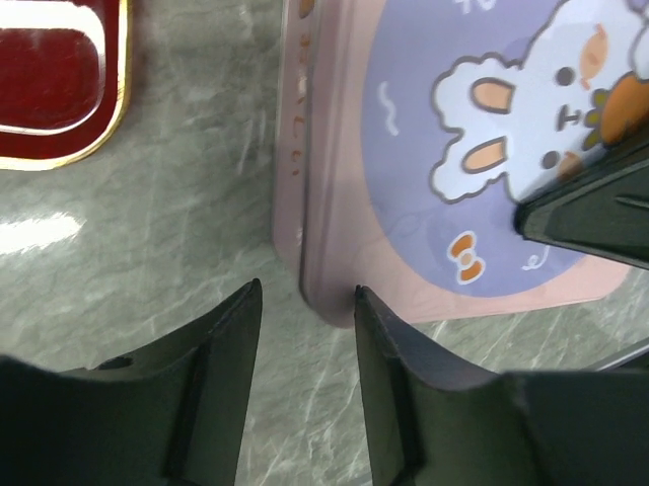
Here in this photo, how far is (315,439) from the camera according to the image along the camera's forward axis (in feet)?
0.874

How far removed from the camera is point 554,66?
0.146 metres

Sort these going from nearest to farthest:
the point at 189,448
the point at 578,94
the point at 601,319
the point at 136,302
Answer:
1. the point at 189,448
2. the point at 578,94
3. the point at 136,302
4. the point at 601,319

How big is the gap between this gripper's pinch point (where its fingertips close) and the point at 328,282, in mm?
10

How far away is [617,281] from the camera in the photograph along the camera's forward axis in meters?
0.210

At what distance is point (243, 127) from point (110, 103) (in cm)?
5.2

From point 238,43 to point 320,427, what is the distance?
0.231m

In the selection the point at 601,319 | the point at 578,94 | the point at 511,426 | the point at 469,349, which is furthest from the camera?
the point at 601,319

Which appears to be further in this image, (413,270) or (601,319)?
(601,319)

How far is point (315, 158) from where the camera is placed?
0.129 meters

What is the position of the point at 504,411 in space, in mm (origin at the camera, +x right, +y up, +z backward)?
(17, -16, -37)

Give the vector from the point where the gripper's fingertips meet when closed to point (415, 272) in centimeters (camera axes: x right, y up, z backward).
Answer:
(4.3, 0.7, -0.9)

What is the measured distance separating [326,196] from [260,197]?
6.1 centimetres

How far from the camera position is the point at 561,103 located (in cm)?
15.4

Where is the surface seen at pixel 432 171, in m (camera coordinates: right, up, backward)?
(0.040, 0.027, -0.145)

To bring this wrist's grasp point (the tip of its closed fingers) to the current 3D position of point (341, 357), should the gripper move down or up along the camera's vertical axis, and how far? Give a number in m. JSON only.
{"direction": "down", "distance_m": 0.052}

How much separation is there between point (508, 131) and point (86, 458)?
15.9cm

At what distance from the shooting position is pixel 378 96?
0.414 ft

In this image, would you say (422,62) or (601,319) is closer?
(422,62)

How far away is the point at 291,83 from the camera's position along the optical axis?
15.9cm

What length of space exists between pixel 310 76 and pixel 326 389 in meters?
0.193

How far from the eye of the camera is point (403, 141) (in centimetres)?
13.5

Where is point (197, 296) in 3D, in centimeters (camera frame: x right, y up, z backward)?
(-6.1, -2.5, -19.2)

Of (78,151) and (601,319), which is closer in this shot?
(78,151)

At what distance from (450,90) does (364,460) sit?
0.270m

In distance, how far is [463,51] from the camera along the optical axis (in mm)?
132

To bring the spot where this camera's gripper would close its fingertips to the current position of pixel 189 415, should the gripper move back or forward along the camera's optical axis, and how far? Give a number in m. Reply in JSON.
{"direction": "back", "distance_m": 0.076}
